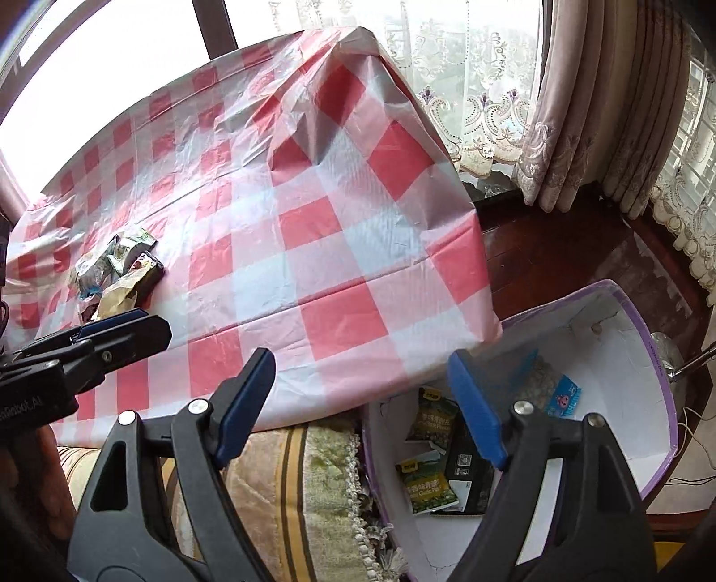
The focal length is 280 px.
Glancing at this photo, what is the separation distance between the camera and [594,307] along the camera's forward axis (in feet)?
0.831

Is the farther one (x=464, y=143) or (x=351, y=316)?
(x=464, y=143)

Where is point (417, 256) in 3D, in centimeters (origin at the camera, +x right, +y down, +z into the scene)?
(4.6, -1.8, 22.7)

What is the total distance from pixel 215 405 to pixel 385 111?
0.837 feet

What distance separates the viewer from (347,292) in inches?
8.63

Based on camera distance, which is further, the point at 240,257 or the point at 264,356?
the point at 240,257

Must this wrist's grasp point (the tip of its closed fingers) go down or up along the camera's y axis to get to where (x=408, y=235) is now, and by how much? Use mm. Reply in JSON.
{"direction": "up", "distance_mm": 74}

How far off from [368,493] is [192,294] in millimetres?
236

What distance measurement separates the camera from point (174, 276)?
0.837 feet

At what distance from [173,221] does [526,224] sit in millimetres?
1275

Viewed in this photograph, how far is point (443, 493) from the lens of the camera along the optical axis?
20.9 centimetres

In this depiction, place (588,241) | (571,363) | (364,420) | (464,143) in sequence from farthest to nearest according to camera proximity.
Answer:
(588,241) → (464,143) → (571,363) → (364,420)

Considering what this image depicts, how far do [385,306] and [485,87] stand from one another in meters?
0.918

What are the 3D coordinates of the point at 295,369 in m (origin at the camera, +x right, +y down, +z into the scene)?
(-0.049, 0.066, 0.187)

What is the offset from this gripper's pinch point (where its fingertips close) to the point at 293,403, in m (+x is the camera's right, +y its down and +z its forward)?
(-0.049, 0.049, 0.043)

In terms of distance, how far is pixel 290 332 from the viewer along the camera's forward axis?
0.673 ft

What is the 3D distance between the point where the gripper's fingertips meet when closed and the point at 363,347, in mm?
64

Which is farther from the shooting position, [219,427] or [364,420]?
[364,420]

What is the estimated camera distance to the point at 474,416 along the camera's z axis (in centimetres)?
8.1

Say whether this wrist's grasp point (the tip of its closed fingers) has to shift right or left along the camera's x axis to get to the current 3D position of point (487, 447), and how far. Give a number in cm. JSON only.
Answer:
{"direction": "right", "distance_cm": 3.7}

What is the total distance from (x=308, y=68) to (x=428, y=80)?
2.012 ft

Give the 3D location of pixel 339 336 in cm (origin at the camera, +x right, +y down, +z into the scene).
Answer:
(-1.7, 4.3, 19.9)

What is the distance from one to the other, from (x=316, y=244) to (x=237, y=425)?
0.641 ft

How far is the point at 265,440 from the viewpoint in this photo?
0.154 metres

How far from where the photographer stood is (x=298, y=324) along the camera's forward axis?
0.682 feet

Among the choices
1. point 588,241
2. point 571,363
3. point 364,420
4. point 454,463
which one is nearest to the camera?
point 364,420

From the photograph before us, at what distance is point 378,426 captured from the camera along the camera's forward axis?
0.226m
